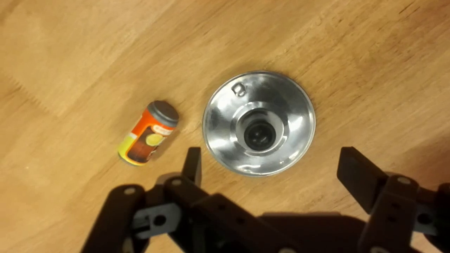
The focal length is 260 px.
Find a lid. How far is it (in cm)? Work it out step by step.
Location: (260, 116)
Edges: (220, 162), (297, 85)
Size in the image = √((297 − 220)² + (162 − 85)²) = 109 px
Actual size ≈ 9.0 cm
Depth = focal length × actual size / size in the image = 260 × 9.0 / 109 = 21.5 cm
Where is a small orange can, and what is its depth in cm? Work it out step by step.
Location: (156, 124)
Edges: (128, 162), (169, 104)
Size in the image = √((169 − 128)² + (162 − 104)²) = 71 px
Actual size ≈ 5.8 cm
Depth = focal length × actual size / size in the image = 260 × 5.8 / 71 = 21.2 cm
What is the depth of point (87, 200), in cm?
26.0
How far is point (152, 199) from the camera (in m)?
0.11
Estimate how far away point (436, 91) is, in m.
0.21
